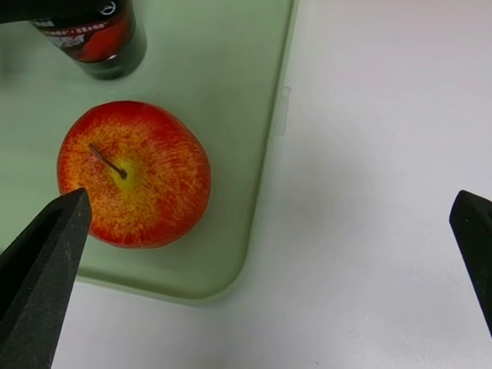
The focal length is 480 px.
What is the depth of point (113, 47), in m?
0.272
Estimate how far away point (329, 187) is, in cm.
28.0
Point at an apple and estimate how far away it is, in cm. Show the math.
Position in the image: (131, 153)
Endpoints: (89, 110), (180, 237)
Size in pixels = √((180 - 89)² + (237 - 110)²) = 156 px
Real size ≈ 7.8 cm
Depth = focal length × real size / size in pixels = 480 × 7.8 / 156 = 24.0 cm
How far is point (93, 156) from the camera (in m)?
0.233
